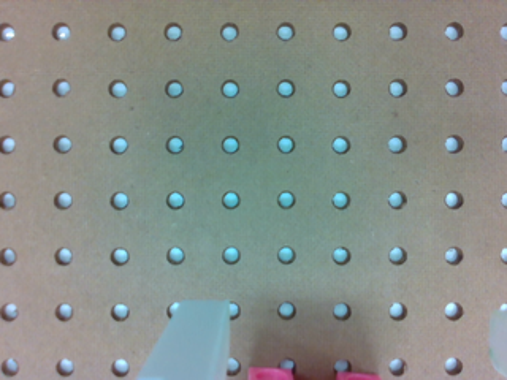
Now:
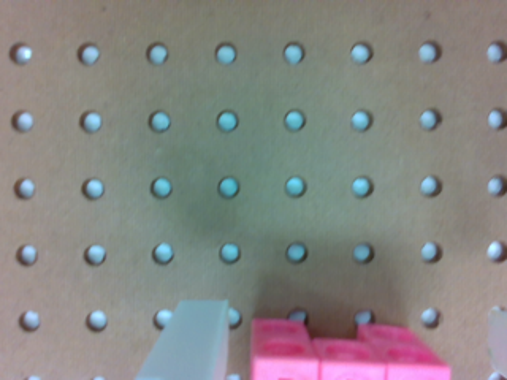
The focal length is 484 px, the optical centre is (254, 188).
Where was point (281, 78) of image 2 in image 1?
[274, 166]
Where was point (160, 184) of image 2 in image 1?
[174, 252]
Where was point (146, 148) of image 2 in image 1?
[163, 222]
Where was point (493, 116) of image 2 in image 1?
[450, 197]
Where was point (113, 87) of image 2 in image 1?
[136, 173]
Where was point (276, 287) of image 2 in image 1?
[269, 339]
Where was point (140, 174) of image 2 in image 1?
[157, 245]
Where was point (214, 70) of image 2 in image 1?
[219, 159]
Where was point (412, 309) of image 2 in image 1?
[382, 359]
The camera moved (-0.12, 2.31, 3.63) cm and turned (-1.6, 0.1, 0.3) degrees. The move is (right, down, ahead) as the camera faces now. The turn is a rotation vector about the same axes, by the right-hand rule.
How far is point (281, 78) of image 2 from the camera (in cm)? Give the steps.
Match in image 1: (274, 166)
Lens distortion: small
Without the rotation = (274, 166) rotated by (1.6, -0.1, -0.3) degrees = (273, 152)
Shift in y = 152 - 78 = 74 px
Pixels from centre = 152 - 188 = -36 px
Depth = (focal length · move down - pixels from centre · move ahead) / shift = (484 · 2.31 - (-36) · 3.63) / 74 = (1118.04 - (-130.68)) / 74 = 1248.72 / 74 = 16.9 cm
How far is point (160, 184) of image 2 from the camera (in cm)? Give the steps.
Match in image 1: (174, 252)
Lens distortion: small
Without the rotation = (174, 252) rotated by (1.6, -0.1, -0.3) degrees = (174, 239)
Shift in y = 239 - 184 = 55 px
Pixels from centre = 239 - 188 = 51 px
Depth = (focal length · move down - pixels from centre · move ahead) / shift = (484 · 2.31 - 51 · 3.63) / 55 = (1118.04 - 185.13) / 55 = 932.91 / 55 = 17.0 cm
